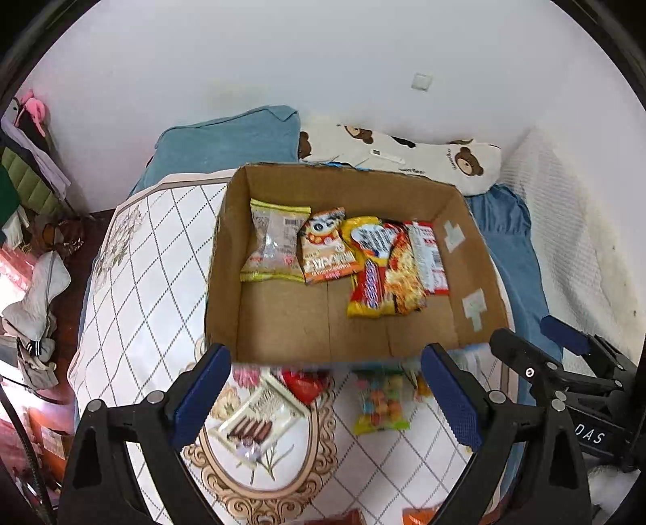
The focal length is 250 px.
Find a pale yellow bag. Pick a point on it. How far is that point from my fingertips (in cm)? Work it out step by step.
Where the fingertips would meet: at (325, 339), depth ≈ 13.1 cm
Pale yellow bag: at (275, 246), depth ≈ 31.7 cm
Ahead = object depth − fingertip depth = 31.7 − 13.1 = 18.6 cm
Right of the fingertips ≈ -6.6 cm
Down from the fingertips ≈ -7.1 cm
Distance = √(ahead² + right² + down²) = √(18.6² + (-6.6)² + (-7.1)²) = 21.0 cm
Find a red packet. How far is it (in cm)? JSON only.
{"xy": [305, 384], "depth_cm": 28.5}
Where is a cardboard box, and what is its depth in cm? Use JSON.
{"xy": [279, 335], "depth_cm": 31.2}
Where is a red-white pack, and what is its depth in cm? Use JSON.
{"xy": [430, 255], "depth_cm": 39.4}
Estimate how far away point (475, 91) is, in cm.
78.0
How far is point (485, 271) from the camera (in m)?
0.297
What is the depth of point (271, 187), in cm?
33.5
